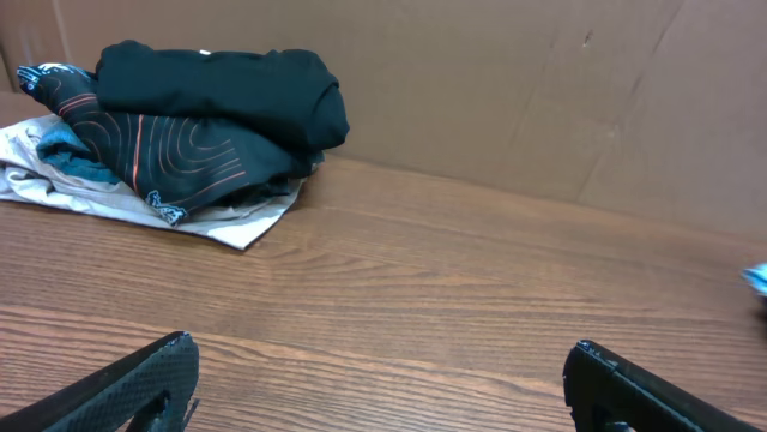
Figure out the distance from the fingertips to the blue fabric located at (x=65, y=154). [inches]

15.6 in.

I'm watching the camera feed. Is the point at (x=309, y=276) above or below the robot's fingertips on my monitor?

Above.

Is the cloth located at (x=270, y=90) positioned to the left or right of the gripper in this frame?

Left.

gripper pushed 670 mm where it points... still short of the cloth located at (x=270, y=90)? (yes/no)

No.

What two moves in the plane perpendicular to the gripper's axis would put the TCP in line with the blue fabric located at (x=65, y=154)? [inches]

11.4 in left, 1.2 in down.

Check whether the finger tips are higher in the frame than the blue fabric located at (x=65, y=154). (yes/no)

No.

